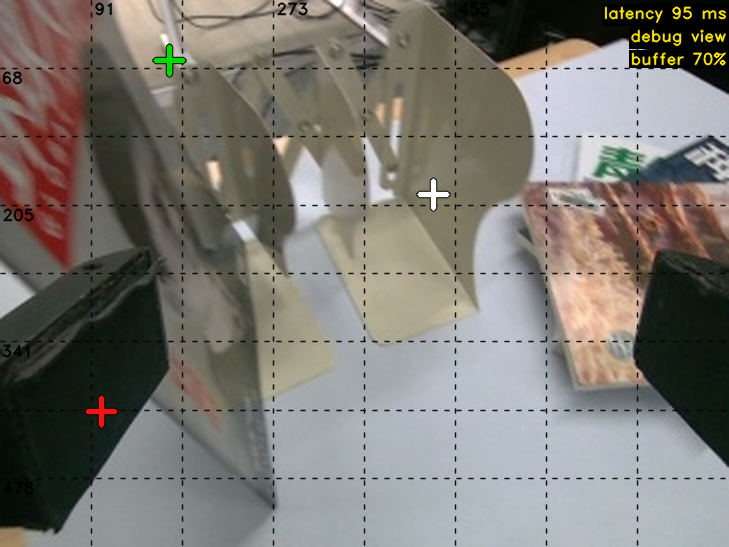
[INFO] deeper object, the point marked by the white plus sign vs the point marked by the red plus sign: the point marked by the white plus sign
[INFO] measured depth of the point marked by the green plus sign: 1829 millimetres
